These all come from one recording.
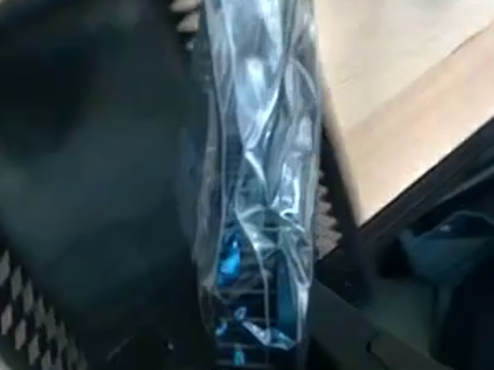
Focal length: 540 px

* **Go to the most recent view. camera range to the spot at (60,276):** 21 cm.
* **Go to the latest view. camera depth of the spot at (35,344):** 19 cm.
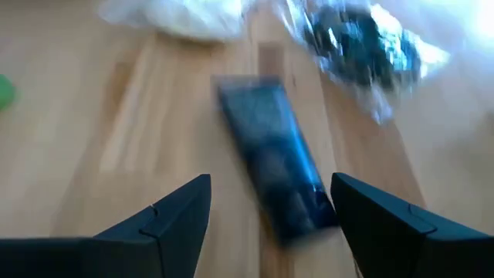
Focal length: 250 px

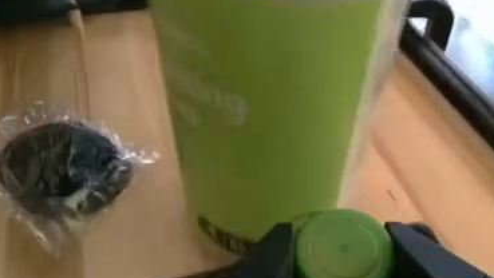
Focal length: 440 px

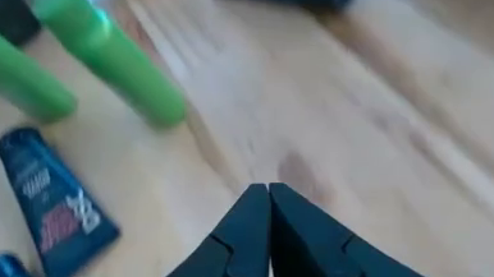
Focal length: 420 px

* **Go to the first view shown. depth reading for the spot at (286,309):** 7 cm.
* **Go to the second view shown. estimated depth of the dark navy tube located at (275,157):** 12 cm.
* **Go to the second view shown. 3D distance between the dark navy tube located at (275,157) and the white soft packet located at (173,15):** 13 cm.
